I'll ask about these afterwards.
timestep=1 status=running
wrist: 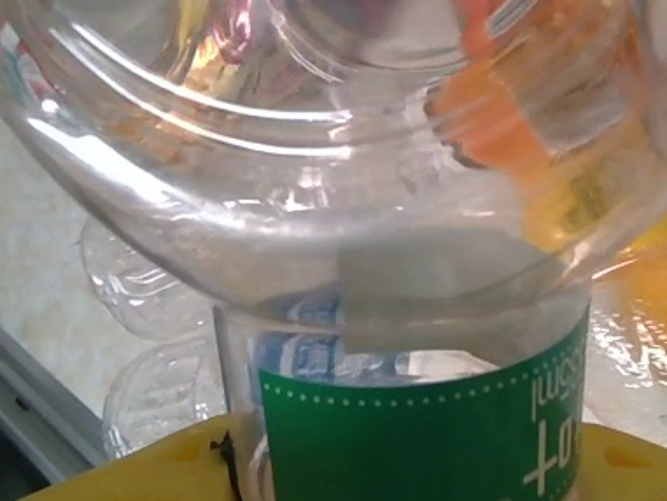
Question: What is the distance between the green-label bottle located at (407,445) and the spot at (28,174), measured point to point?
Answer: 435 mm.

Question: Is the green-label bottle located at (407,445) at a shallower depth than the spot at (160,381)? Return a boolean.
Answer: True

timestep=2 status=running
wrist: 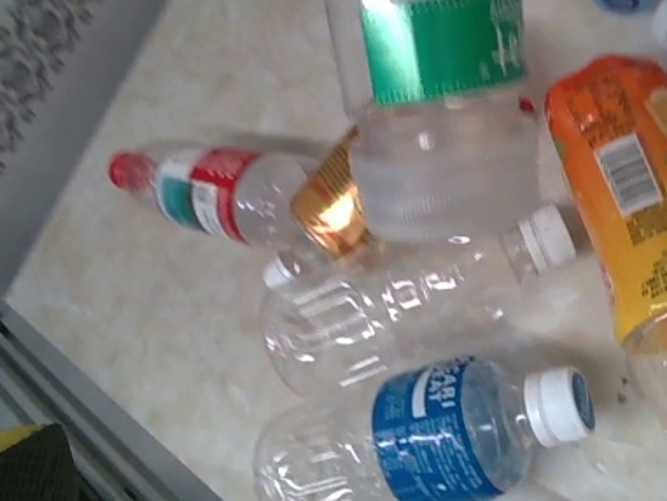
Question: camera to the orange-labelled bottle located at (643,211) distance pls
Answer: 266 mm.

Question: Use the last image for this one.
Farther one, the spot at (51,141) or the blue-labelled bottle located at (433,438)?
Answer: The spot at (51,141).

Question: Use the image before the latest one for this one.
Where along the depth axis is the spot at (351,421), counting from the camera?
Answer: 63 mm.

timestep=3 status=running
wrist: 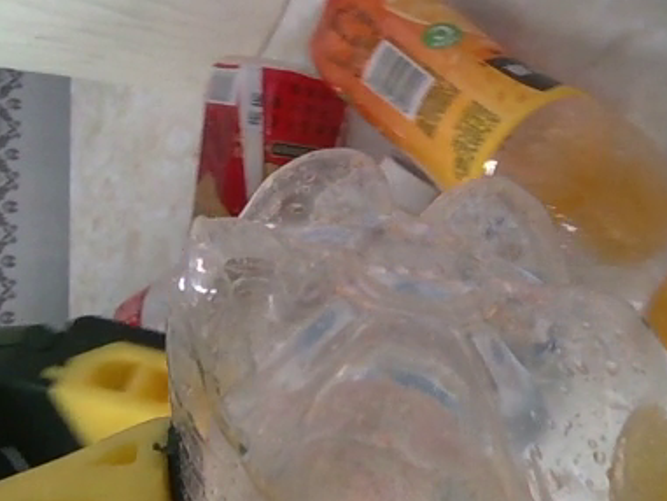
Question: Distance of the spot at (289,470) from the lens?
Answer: 76 mm.

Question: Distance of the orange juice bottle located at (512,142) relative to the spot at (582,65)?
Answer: 73 mm.

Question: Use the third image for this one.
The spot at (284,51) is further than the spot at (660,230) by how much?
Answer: 235 mm.

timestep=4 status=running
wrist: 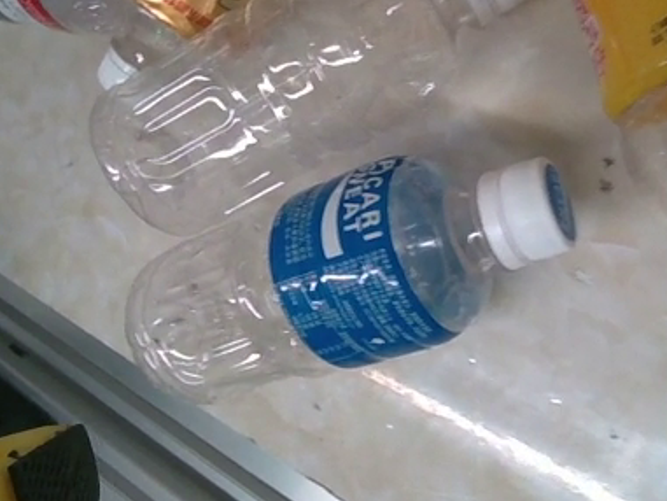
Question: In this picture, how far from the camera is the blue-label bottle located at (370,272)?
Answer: 202 mm.

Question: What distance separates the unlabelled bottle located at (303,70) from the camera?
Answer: 227 mm.

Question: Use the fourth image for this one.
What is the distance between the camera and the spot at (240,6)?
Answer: 260 mm.

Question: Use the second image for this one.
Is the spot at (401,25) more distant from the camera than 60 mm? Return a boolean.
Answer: True

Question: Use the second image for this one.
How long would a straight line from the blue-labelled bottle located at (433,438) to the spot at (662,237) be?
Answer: 125 mm.

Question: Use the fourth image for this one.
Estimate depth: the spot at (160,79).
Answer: 245 mm.

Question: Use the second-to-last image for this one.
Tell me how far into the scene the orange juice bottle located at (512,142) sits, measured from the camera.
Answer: 211 mm.

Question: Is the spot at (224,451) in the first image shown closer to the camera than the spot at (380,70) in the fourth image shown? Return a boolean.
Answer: True

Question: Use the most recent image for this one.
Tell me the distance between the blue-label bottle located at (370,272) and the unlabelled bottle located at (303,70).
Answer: 73 mm.

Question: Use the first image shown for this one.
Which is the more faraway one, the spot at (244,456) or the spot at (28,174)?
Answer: The spot at (28,174).

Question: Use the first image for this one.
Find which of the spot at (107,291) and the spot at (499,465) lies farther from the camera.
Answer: The spot at (107,291).

